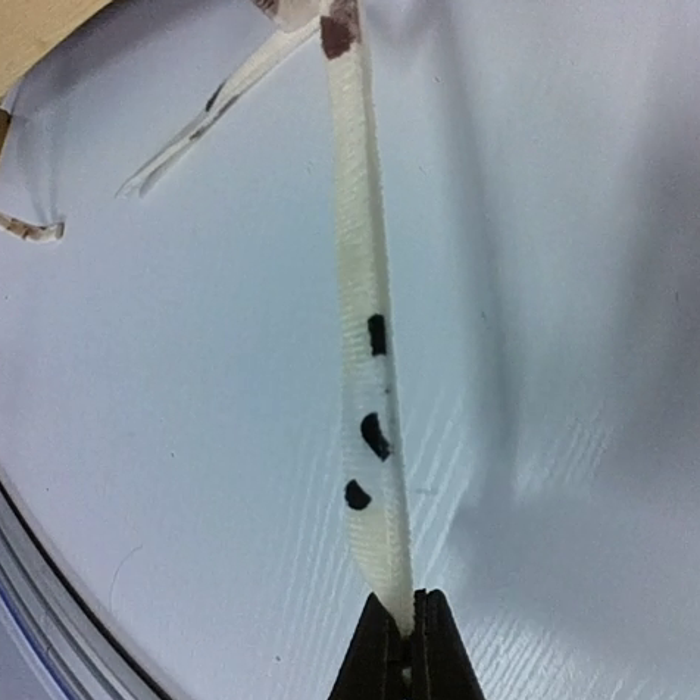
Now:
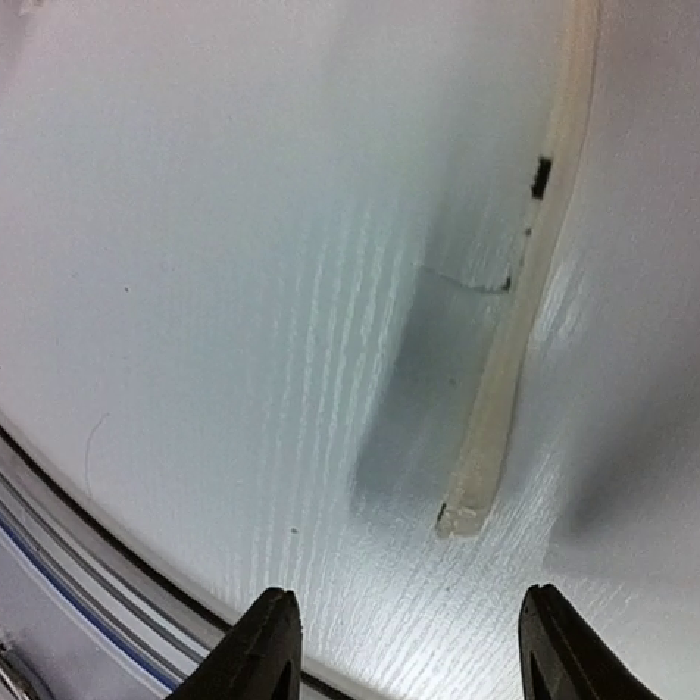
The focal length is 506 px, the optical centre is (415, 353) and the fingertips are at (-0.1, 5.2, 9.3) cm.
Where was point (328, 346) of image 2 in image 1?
[316, 520]
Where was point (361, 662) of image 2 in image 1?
out of view
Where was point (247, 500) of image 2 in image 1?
[244, 631]
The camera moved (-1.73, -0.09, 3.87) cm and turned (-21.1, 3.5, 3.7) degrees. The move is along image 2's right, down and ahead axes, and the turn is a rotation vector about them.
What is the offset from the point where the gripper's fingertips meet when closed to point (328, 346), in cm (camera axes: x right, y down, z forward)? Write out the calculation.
Match in image 1: (316, 520)
Lens distortion: too large to triangulate
Estimated depth ≈ 10.3 cm
Right of the camera = (x - centre x) × depth / focal length = (328 - 415) × 10.3 / 506 = -1.8 cm
Down from the camera = (y - centre y) × depth / focal length = (346 - 353) × 10.3 / 506 = -0.1 cm
From the fingertips = (right, down, depth) - fingertips = (-1.8, -0.1, 10.3) - (-0.1, 5.2, 9.3) = (-1.7, -5.3, 1.0) cm
Between the fingers? no
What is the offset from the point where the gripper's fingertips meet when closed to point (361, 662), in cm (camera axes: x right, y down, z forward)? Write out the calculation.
Match in image 1: out of view, so can't triangulate
Estimated depth ≈ 13.6 cm
Right of the camera ≈ -1.7 cm
Down from the camera ≈ 9.5 cm
From the fingertips = (right, down, depth) - fingertips = (-1.7, 9.5, 13.6) - (-0.1, 5.2, 9.3) = (-1.6, 4.3, 4.3) cm
Between the fingers? no
